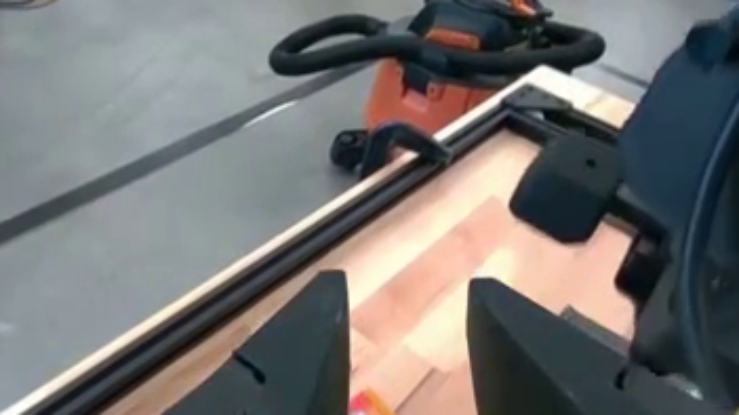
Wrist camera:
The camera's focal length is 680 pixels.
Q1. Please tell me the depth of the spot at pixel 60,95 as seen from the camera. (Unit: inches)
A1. 87.1

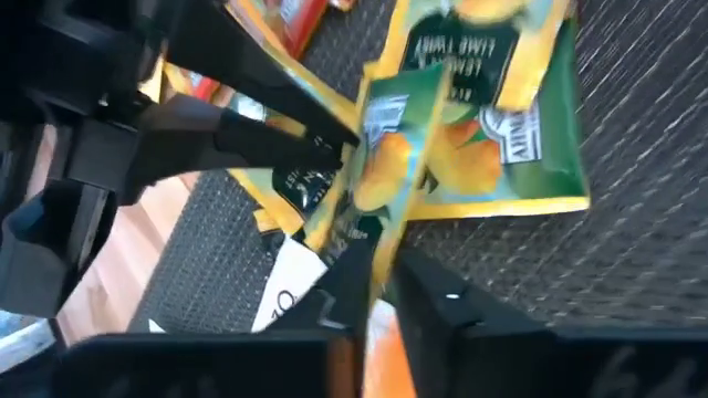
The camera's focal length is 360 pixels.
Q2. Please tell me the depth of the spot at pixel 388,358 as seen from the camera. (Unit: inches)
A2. 5.5

